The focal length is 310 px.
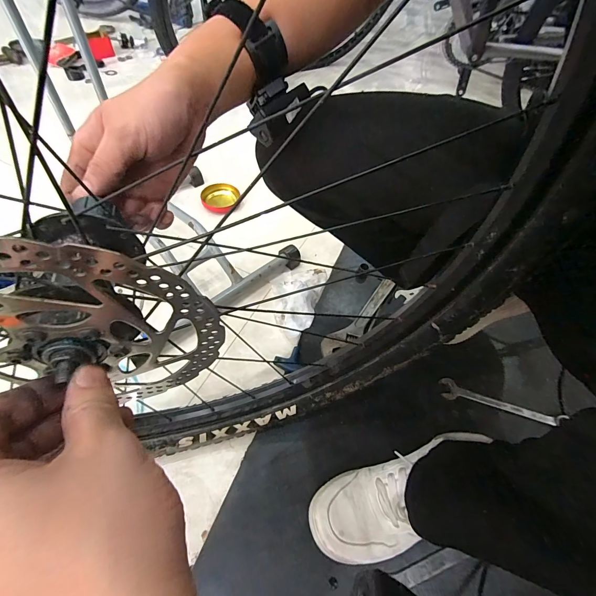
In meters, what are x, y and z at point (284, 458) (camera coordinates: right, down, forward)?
(-0.021, 0.249, 0.481)

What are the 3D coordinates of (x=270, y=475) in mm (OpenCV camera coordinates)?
(-42, 267, 470)

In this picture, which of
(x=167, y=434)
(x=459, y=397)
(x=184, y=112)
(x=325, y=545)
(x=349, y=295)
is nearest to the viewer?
(x=184, y=112)

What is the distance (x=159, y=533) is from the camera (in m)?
0.10

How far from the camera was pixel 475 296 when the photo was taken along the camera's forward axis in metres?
0.30

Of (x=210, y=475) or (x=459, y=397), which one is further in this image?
(x=459, y=397)

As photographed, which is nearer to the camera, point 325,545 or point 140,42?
point 325,545

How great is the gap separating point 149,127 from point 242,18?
0.425 feet

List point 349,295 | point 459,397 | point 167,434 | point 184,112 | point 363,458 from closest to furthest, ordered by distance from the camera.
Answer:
point 184,112, point 167,434, point 363,458, point 459,397, point 349,295

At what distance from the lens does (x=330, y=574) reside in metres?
0.40

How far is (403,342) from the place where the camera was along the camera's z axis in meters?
0.37

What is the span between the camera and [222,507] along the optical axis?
44.3 centimetres

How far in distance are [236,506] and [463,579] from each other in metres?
0.32

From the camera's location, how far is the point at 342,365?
405mm

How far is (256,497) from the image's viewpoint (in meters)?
0.46

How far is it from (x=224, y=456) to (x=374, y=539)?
0.23 metres

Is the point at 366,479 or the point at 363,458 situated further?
the point at 363,458

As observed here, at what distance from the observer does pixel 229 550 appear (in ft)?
1.37

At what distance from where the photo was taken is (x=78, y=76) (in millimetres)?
1167

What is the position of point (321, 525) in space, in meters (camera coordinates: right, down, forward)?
(0.030, 0.286, 0.390)

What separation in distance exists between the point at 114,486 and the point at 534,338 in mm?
764

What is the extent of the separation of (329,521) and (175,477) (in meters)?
0.23

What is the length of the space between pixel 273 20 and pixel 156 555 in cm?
35.4
